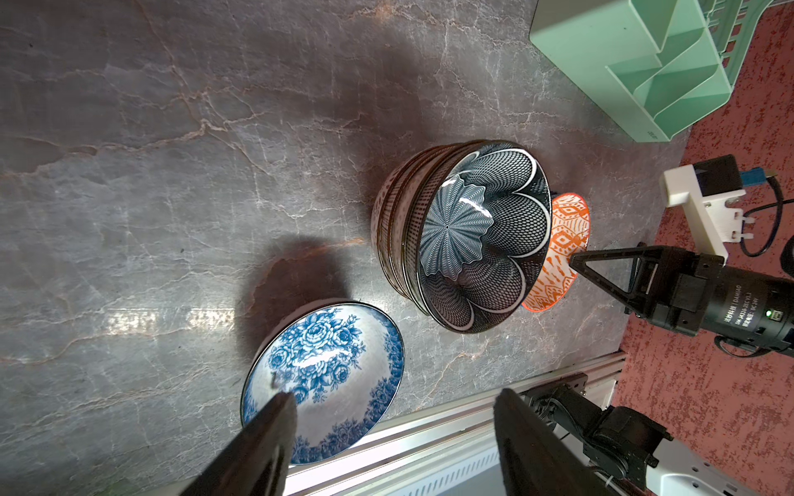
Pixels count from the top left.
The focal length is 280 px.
Input: My fingers vs the blue-white floral bowl at (335, 358): how far apart, left to right, in cm?
Output: 5.1 cm to the left.
Input: My fingers vs the orange geometric bowl at (569, 205): how far apart, left to right, in cm?
Output: 17.8 cm to the right.
Input: How far does the hand have to reach forward to get level with the orange geometric bowl at (569, 205), in cm?
Output: About 20.7 cm.
Input: How far does the arm still need to advance before the fingertips are even with the blue-white floral bowl at (335, 358), in cm?
Output: About 11.5 cm.
